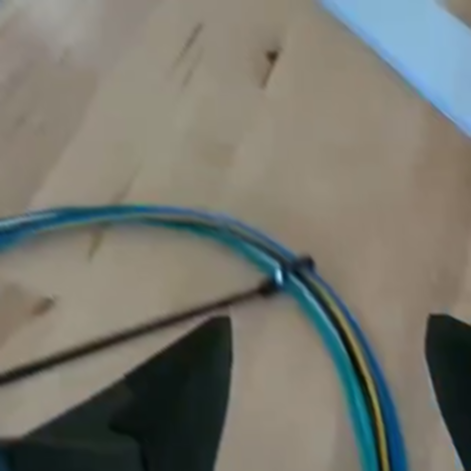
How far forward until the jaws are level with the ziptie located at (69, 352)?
82 mm
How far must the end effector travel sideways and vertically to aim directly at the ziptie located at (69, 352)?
left: 104 mm and down: 52 mm
